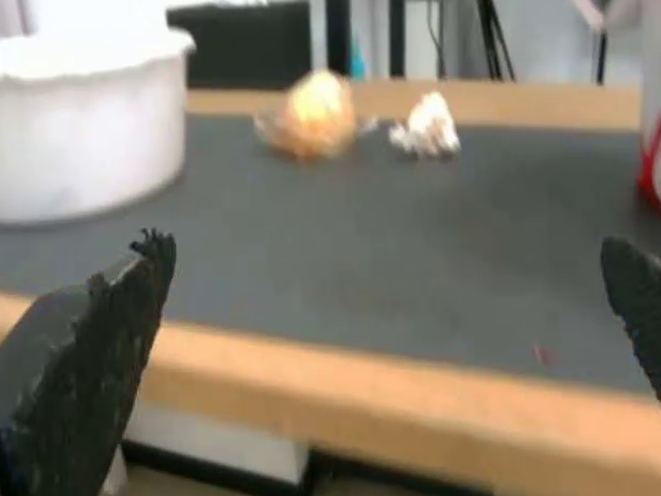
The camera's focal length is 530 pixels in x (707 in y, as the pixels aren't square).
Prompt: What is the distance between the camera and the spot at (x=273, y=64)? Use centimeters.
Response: About 80.4 cm.

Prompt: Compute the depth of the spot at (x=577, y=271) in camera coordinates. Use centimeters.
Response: About 32.1 cm.

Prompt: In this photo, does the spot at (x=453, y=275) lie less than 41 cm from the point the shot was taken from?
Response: Yes.

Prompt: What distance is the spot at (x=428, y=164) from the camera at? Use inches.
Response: About 19.4 in.

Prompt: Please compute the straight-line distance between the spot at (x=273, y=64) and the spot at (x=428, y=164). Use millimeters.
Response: About 387 mm.

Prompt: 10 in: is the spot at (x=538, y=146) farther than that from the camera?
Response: Yes.

